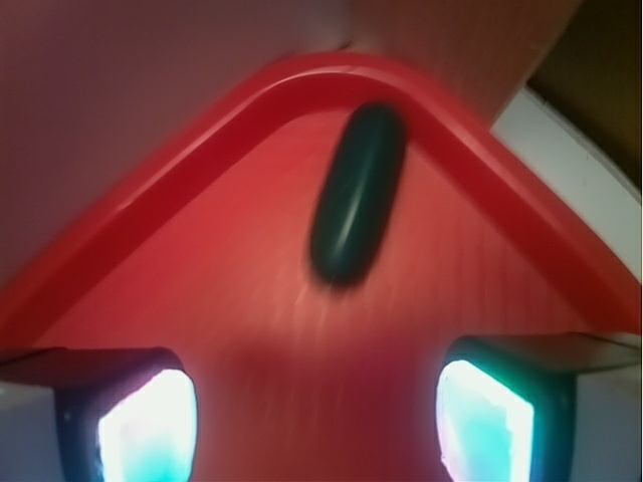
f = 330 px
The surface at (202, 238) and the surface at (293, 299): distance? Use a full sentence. The straight-line distance between the surface at (202, 238) and the surface at (293, 299) is 47 mm.
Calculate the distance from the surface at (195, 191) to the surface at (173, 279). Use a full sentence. The distance of the surface at (195, 191) from the surface at (173, 279) is about 39 mm.
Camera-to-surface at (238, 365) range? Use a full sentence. The surface at (238, 365) lies at roughly 130 mm from the camera.
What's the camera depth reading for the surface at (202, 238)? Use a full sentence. The photo places the surface at (202, 238) at a depth of 141 mm.
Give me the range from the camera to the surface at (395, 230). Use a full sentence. Measured from the camera, the surface at (395, 230) is 134 mm away.
